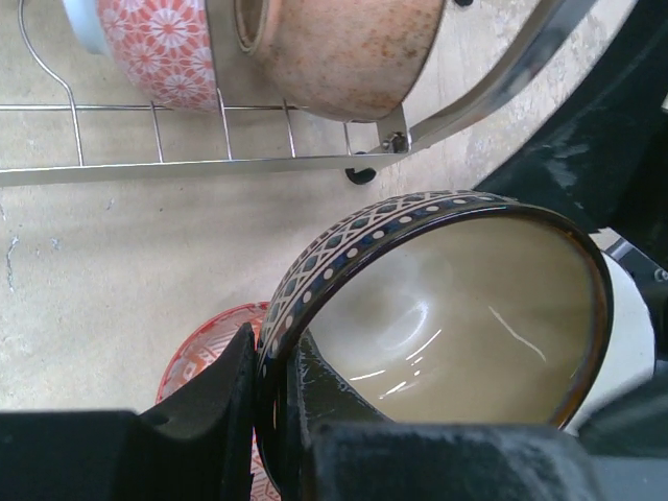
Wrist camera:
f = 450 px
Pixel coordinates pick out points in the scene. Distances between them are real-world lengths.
pixel [544, 389] to pixel [490, 339] straight line: 1 inch
pixel [218, 28] camera distance: 12 inches
nearer of pixel [497, 253] and pixel [106, 388]: pixel [497, 253]
more distant of pixel [24, 404] / pixel [412, 67]: pixel [24, 404]
depth to pixel [544, 389]: 6 inches
pixel [490, 339] observed depth: 6 inches
